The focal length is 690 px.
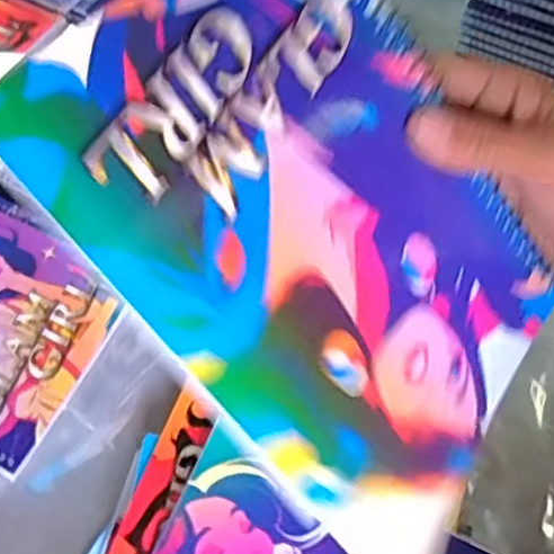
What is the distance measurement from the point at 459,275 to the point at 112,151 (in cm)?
14.4

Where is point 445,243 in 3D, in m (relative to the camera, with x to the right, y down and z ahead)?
(0.064, -0.013, 0.259)

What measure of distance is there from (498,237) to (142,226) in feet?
0.510

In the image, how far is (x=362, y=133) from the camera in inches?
9.37

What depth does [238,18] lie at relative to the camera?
8.28 inches

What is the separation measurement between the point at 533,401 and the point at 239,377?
38.3 centimetres

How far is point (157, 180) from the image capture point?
186 millimetres

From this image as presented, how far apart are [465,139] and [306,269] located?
8.4 centimetres

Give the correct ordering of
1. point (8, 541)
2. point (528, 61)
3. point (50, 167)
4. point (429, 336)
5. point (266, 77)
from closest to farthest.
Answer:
point (50, 167) < point (266, 77) < point (429, 336) < point (8, 541) < point (528, 61)

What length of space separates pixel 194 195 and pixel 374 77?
92 mm

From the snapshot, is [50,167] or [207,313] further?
[207,313]

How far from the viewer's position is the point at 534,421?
0.517 meters

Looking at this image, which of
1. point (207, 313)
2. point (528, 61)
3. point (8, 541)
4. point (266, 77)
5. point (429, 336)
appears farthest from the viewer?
point (528, 61)

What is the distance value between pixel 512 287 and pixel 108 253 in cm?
17.3

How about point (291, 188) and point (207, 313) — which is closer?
point (207, 313)

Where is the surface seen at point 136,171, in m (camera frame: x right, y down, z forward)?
(-0.037, -0.028, 0.183)

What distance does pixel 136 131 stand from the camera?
0.186m

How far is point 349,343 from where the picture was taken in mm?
228

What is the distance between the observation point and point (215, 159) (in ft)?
0.664

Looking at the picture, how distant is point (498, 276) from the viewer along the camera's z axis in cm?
27.5

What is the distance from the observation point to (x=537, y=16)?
508 mm

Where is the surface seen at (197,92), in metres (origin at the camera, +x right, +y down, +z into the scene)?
(-0.024, -0.055, 0.201)
